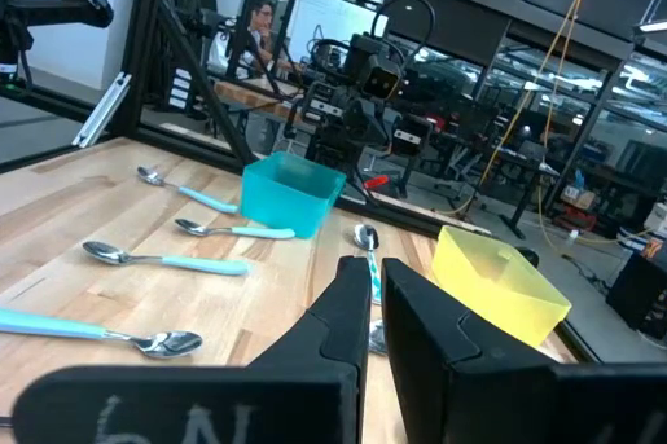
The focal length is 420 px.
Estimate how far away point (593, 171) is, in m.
4.628
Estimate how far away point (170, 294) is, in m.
0.378
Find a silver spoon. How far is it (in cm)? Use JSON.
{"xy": [171, 344], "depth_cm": 31.2}
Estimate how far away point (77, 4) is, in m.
0.823
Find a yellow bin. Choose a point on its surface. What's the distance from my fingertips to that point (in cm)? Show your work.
Where the fingertips would meet: at (384, 280), depth ≈ 10.9 cm
Yellow bin: at (505, 300), depth ≈ 48.4 cm
Forward = object depth - fingertip depth = 48.4 - 10.9 = 37.5 cm
Right of the fingertips ≈ 17.6 cm
Down from the fingertips ≈ 8.8 cm
Straight-line distance = sqrt(forward^2 + right^2 + down^2) = sqrt(37.5^2 + 17.6^2 + 8.8^2) = 42.3 cm
